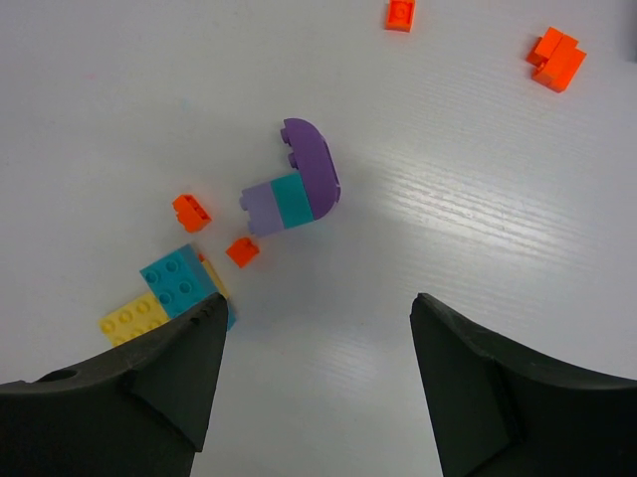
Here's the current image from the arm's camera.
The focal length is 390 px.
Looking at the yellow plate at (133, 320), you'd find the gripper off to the right in this shot.
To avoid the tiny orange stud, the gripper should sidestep right.
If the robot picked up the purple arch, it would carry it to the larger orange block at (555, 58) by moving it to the right in the frame.
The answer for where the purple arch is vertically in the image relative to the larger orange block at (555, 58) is down.
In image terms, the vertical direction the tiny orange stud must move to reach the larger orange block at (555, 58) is up.
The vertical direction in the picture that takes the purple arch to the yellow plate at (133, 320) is down.
